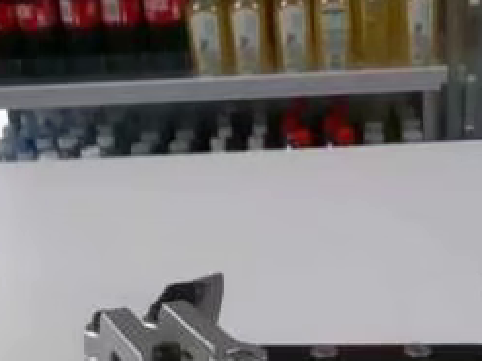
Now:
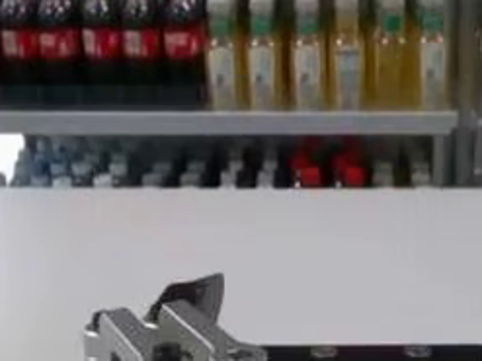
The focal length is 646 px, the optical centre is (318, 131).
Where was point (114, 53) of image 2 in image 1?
[93, 22]
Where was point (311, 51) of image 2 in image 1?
[296, 11]
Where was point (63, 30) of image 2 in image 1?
[39, 0]
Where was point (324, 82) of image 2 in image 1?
[311, 43]
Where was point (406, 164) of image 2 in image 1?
[397, 122]
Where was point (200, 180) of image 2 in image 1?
[189, 147]
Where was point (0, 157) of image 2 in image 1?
out of view
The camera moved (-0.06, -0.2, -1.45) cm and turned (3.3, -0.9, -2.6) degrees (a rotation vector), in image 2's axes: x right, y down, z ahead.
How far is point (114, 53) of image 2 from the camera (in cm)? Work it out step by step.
Same point in image 1: (93, 22)
Lens distortion: small
Without the rotation = (93, 22) rotated by (-3.3, 0.9, 2.6) degrees = (110, 51)
Shift in x = 110 − 114 = -4 px, too small to triangulate
Depth by eye ≈ 110.1 cm
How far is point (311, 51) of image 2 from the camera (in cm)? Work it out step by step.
Same point in image 1: (296, 11)
Lens distortion: small
Without the rotation = (296, 11) rotated by (-3.3, 0.9, 2.6) degrees = (311, 49)
Shift in y = 49 − 51 = -2 px, too small to triangulate
Depth by eye ≈ 110.1 cm
